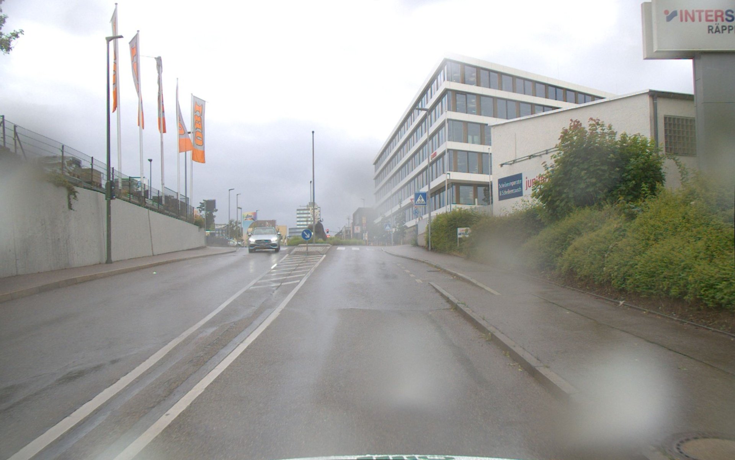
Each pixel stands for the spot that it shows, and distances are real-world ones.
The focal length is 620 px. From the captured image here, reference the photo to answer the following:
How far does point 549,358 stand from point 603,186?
39.1 ft

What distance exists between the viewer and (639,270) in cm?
1065

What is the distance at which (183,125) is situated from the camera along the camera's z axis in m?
40.2

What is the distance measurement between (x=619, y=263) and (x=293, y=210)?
2456cm

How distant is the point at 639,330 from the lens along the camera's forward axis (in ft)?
26.9

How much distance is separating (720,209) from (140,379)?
878 centimetres

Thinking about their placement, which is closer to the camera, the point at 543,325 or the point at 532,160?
the point at 543,325

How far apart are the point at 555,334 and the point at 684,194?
16.5ft

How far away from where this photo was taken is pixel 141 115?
3116 centimetres

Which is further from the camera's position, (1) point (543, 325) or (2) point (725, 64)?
(2) point (725, 64)

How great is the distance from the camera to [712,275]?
842cm

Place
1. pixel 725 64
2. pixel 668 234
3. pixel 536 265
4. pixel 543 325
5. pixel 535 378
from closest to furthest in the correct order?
pixel 535 378 → pixel 543 325 → pixel 668 234 → pixel 725 64 → pixel 536 265

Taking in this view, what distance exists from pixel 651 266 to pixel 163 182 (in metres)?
29.9

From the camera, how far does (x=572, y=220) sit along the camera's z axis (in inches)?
652

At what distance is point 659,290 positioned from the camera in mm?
9920

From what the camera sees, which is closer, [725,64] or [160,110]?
[725,64]

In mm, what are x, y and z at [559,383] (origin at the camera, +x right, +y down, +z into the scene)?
(1725, 1390, 5736)

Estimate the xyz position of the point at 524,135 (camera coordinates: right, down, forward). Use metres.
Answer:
(6.79, -3.89, 27.85)

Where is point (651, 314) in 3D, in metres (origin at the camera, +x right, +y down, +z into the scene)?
(4.31, 1.30, 9.57)

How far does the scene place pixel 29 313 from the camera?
11231 mm

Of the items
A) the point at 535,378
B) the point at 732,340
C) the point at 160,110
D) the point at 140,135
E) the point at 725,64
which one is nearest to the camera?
the point at 535,378

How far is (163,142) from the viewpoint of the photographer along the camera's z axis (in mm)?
35124

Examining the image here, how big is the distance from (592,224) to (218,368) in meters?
10.8
